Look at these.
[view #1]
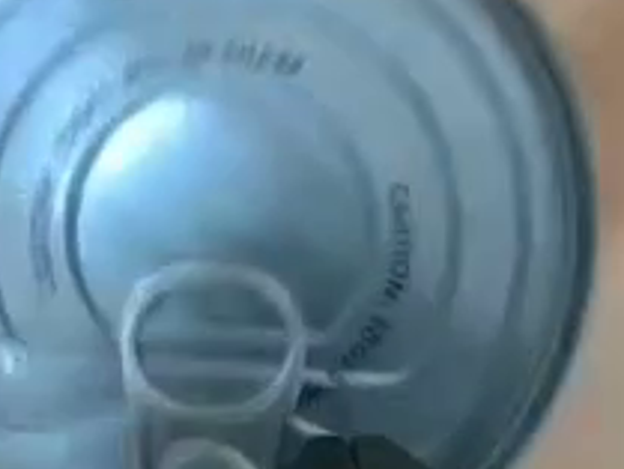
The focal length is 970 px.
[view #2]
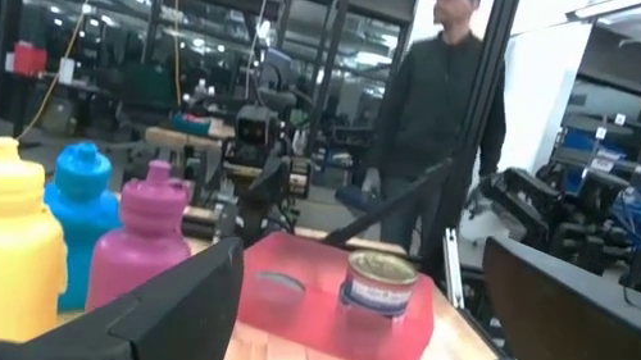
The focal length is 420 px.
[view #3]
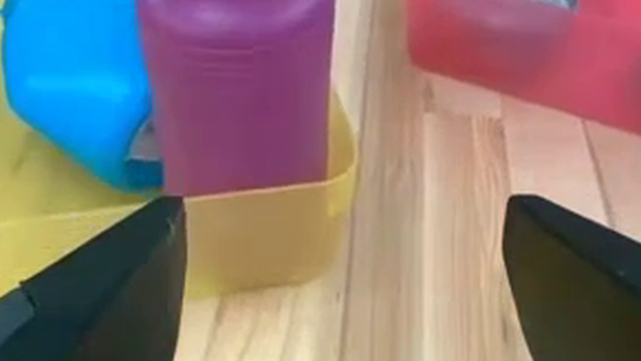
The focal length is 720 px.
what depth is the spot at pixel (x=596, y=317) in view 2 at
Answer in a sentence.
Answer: That's 2.6 in.
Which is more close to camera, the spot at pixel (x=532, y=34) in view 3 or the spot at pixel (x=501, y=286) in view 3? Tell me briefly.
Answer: The spot at pixel (x=501, y=286) in view 3, it seems.
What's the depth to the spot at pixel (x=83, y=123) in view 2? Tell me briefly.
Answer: 172.0 in from the camera.
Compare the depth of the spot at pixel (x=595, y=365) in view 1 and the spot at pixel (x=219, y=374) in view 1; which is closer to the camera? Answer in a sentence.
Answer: That's the spot at pixel (x=219, y=374) in view 1.
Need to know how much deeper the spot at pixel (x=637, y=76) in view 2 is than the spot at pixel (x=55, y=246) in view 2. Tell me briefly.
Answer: About 174.4 in.
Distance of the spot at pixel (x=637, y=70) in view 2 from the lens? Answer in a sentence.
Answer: The camera is 186.4 in from the spot at pixel (x=637, y=70) in view 2.
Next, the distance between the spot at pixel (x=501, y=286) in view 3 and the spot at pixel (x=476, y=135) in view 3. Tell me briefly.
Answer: Roughly 4.0 in.
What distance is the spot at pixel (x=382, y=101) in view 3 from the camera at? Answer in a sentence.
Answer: It's 16.4 in away.
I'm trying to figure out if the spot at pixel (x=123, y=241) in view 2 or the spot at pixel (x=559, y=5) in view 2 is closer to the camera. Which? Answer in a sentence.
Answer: The spot at pixel (x=123, y=241) in view 2 is in front.
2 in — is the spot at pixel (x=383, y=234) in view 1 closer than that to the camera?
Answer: nope
